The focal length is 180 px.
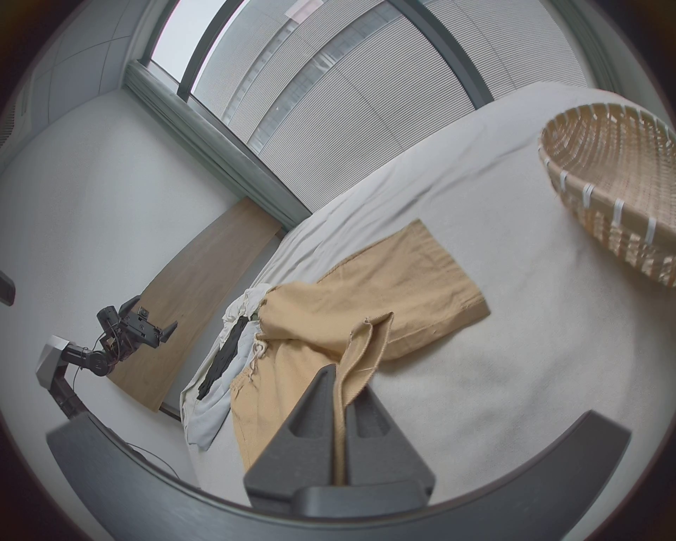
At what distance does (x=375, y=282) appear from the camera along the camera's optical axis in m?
0.282

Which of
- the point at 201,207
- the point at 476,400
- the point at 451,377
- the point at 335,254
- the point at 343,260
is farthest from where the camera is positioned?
the point at 201,207

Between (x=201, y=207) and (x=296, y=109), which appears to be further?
(x=201, y=207)

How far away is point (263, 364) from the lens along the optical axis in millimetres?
345

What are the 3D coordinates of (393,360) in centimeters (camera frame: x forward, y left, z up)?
(18.8, -6.3, -10.0)

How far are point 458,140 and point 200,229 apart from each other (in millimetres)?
1443

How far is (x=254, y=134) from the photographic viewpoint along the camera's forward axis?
1.112 metres

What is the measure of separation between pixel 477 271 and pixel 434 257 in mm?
70

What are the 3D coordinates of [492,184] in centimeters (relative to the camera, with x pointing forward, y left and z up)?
(23.5, -27.0, 15.2)

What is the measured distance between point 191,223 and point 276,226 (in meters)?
0.653

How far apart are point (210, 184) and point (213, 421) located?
1.520 meters

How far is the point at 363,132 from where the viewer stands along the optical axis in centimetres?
95.9

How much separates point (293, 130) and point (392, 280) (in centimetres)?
131.4

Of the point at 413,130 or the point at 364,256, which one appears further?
the point at 413,130

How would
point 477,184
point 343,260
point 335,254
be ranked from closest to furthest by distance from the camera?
point 477,184 → point 343,260 → point 335,254

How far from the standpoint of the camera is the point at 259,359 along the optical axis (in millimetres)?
364

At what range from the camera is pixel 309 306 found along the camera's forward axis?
0.349m

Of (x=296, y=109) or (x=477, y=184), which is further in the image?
(x=296, y=109)

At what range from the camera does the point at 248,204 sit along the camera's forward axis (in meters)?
1.325

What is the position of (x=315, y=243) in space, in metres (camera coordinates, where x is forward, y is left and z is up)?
(0.715, 0.086, 0.112)

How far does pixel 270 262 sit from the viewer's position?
1129 mm

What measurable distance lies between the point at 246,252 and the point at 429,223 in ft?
3.910

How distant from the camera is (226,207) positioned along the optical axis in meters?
1.222
